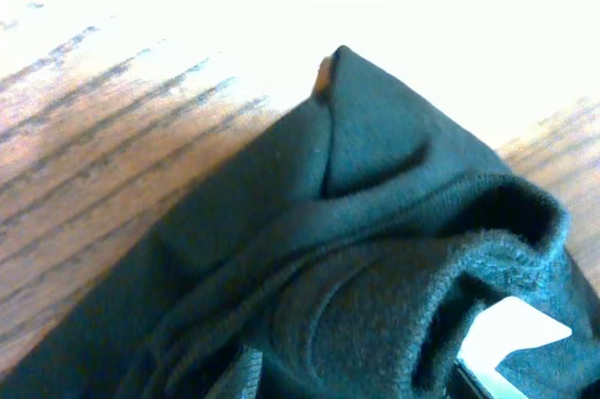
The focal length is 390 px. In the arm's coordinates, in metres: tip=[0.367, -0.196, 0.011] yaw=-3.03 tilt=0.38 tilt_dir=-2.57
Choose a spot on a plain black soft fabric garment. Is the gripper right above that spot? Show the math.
Plain black soft fabric garment: at (330, 259)
Going straight down, the gripper lands at: (345, 351)
Gap right in the image ≈ -0.003 m
Gap up in the image ≈ 0.026 m
Image right, in the arm's axes = (cos(yaw), sin(yaw)) = (cos(-3.03), sin(-3.03)) = (-0.994, -0.111)
Image up, in the arm's axes = (-sin(yaw), cos(yaw)) = (0.111, -0.994)
Move = gap right · image right + gap up · image up = -0.003 · (-0.994, -0.111) + 0.026 · (0.111, -0.994) = (0.006, -0.026) m
Target = tip + move = (0.367, -0.196) + (0.006, -0.026) = (0.373, -0.222) m
Length of the move = √(0.006² + (-0.026)²) = 0.027 m
Lined up (within 0.02 m)? 0.027 ≥ 0.02, so no
